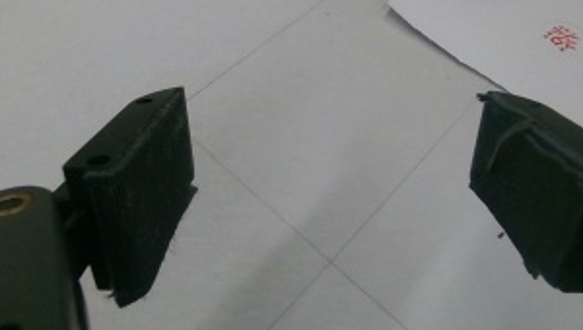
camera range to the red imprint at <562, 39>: 19.6 cm
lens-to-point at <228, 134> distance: 17.5 cm
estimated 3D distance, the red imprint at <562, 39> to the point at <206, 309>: 19.9 cm
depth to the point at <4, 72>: 19.5 cm
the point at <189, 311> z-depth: 14.0 cm
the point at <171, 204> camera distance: 9.5 cm
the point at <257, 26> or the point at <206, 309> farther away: the point at <257, 26>
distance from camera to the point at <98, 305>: 14.2 cm
